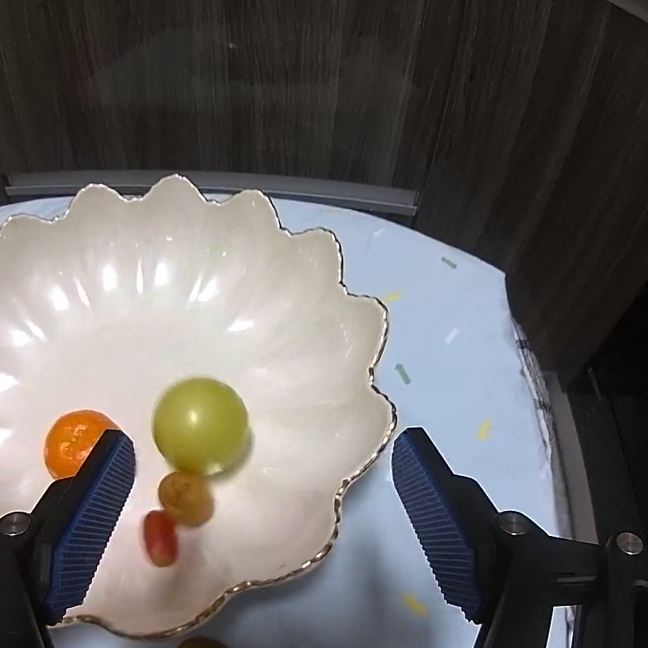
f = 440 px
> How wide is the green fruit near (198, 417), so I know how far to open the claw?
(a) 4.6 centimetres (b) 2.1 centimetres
a
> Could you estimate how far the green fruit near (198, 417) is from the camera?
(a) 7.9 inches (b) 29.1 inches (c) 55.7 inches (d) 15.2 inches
a
